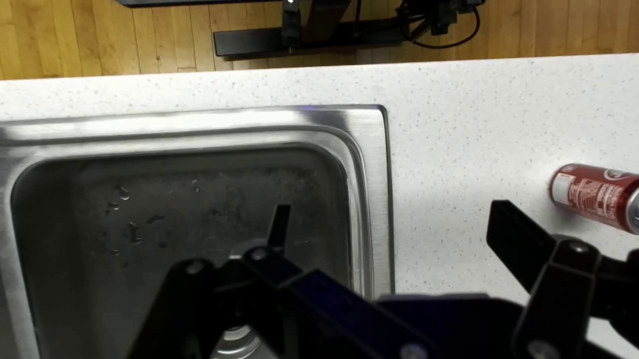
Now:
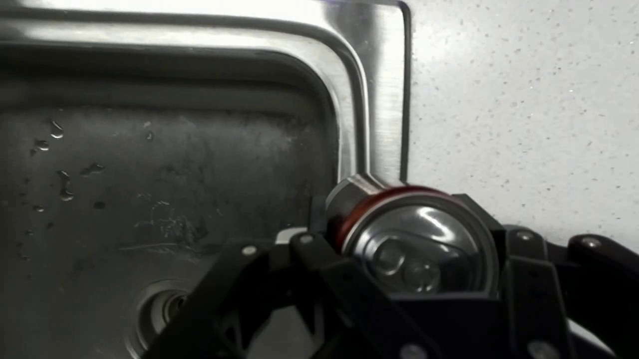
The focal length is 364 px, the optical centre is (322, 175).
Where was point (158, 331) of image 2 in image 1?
hidden
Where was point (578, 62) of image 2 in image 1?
[490, 129]
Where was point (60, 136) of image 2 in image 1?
[127, 198]
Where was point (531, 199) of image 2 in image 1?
[470, 215]
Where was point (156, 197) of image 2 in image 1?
[206, 234]
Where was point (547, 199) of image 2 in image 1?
[480, 214]
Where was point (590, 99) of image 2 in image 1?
[499, 151]
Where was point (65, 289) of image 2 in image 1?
[142, 310]
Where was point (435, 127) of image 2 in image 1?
[406, 178]
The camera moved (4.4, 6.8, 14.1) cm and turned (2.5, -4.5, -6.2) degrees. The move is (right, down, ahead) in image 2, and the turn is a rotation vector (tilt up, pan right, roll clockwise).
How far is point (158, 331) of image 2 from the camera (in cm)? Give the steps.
Match in image 1: hidden, so can't triangulate
Depth by eye ≈ 44.7 cm
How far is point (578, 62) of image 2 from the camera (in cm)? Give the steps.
Match in image 1: (490, 129)
Lens distortion: small
Corrected for the turn = (490, 129) rotated by (-2.5, 4.5, 6.2) degrees = (529, 164)
Shift in y = 164 - 62 = 102 px
Pixels from centre = 164 - 175 = -11 px
Depth = (focal length × move down - pixels from centre × move ahead) / shift = (364 × 6.8 - (-11) × 14.1) / 102 = (2475.2 - (-155.1)) / 102 = 2630.3 / 102 = 25.8 cm
